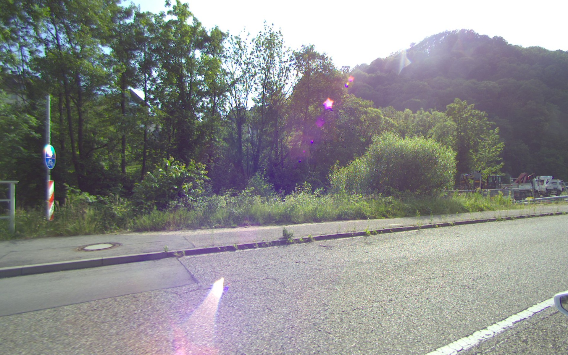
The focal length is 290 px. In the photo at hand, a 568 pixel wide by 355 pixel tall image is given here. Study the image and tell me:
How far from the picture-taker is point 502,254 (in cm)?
604

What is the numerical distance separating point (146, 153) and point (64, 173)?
6439 millimetres

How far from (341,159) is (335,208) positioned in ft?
41.5

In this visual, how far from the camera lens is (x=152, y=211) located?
8310mm

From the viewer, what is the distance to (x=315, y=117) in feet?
84.1

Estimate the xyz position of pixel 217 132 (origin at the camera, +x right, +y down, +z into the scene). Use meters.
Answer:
(-4.31, -2.86, 18.22)

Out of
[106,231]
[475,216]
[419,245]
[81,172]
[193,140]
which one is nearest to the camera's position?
[419,245]

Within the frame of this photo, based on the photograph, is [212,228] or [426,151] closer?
[212,228]

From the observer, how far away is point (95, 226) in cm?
745

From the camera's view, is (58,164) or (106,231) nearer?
(106,231)

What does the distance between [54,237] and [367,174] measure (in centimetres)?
1220

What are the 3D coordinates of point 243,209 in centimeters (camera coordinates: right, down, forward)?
(-130, 87, 901)

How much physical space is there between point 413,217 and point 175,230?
7.81m

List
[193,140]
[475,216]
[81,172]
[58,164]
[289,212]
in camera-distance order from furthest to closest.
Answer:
1. [193,140]
2. [81,172]
3. [58,164]
4. [475,216]
5. [289,212]

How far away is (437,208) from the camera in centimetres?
1237

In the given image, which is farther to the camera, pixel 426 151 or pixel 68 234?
pixel 426 151

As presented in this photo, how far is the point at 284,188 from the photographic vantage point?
64.8ft

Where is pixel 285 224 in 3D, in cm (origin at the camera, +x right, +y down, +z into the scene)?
(-1, 126, 858)

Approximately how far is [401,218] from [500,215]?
15.8ft

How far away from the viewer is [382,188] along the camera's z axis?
16354 millimetres

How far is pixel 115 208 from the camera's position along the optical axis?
784 centimetres

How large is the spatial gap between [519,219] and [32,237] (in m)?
15.4

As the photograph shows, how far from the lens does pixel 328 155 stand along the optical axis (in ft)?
73.9
